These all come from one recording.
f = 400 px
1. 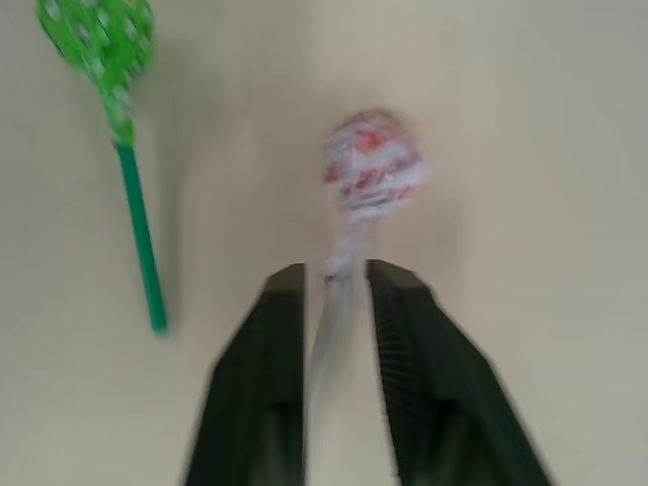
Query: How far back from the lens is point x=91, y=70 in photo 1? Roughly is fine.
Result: 11 cm
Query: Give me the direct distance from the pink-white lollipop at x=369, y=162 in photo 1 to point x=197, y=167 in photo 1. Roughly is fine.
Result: 6 cm
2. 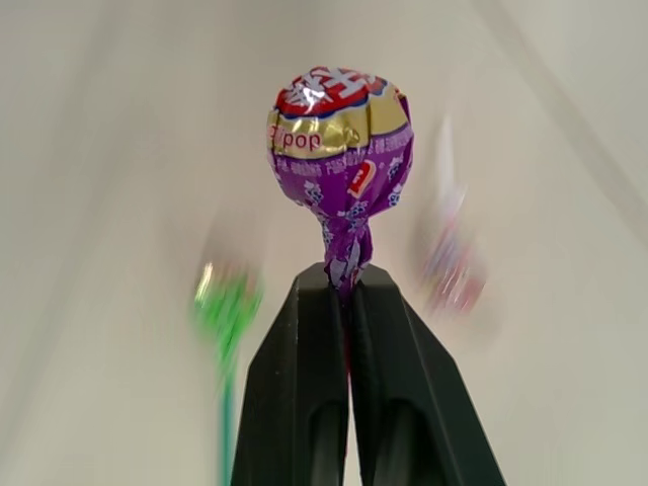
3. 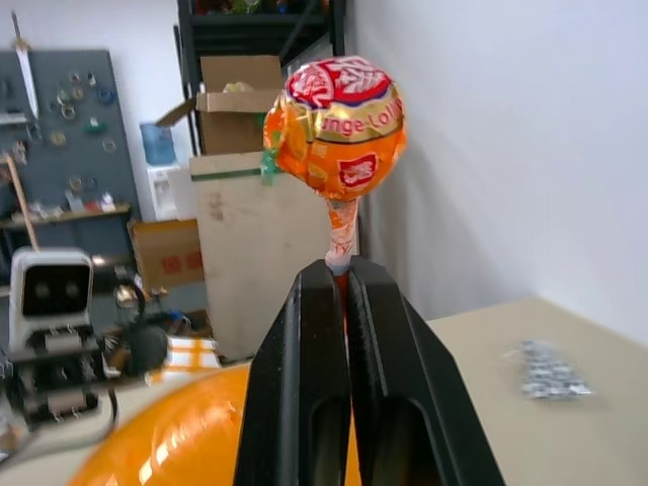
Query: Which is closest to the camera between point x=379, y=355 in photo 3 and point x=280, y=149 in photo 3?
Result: point x=379, y=355 in photo 3
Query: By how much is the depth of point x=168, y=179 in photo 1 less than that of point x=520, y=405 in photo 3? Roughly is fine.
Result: 33 cm
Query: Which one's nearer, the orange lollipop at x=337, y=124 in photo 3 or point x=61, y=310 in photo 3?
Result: the orange lollipop at x=337, y=124 in photo 3
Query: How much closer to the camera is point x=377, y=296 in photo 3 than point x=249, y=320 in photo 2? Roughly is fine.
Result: 9 cm
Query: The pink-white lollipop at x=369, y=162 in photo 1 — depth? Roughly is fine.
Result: 10 cm
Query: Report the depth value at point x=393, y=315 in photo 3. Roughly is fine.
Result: 7 cm
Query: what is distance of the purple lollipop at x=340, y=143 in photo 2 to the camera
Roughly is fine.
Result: 7 cm
